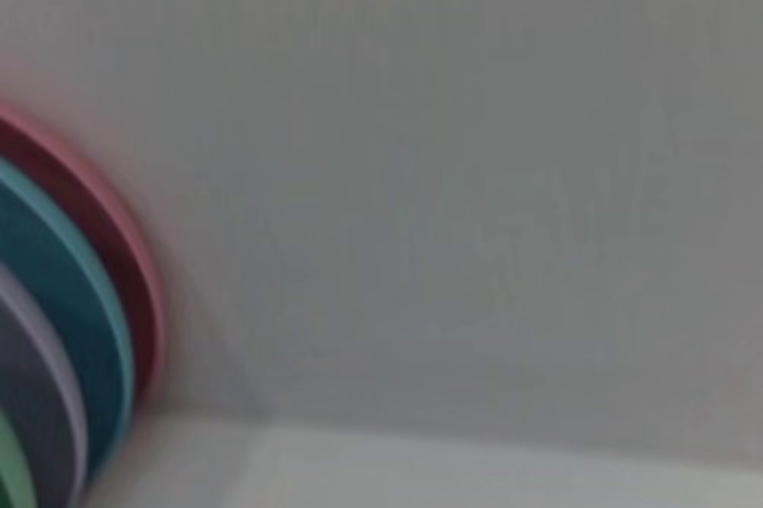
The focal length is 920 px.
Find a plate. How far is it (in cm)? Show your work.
Location: (49, 161)
Edges: (28, 117), (164, 361)
Span in pixels = √((164 − 28)² + (361 − 117)²) = 279 px
Real span ≈ 11.8 cm
Depth = focal length × real span ÷ span in pixels = 920 × 11.8 ÷ 279 = 38.9 cm
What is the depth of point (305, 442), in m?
0.434
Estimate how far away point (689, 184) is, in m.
0.318
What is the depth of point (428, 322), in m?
0.383
